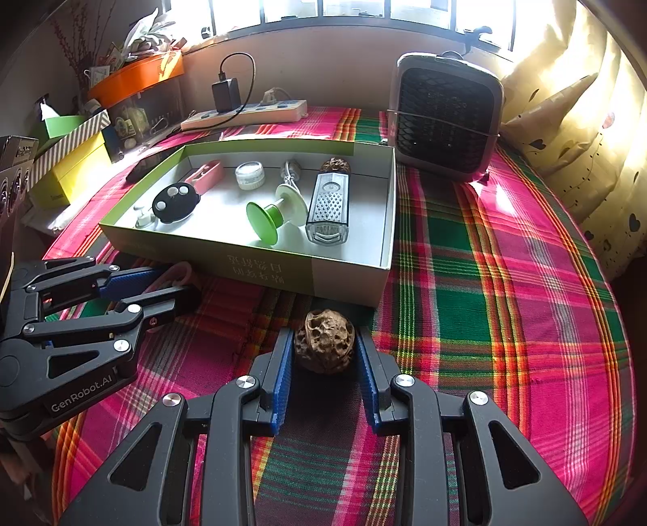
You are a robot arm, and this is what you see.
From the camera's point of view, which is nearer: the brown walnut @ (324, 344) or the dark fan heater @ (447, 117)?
The brown walnut.
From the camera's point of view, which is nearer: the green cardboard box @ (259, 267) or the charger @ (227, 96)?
The green cardboard box.
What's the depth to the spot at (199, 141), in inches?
12 in.
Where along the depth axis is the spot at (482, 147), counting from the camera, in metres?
0.18 m.
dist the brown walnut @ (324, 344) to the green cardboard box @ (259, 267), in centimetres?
6 cm.
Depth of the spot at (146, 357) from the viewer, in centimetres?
12 cm.
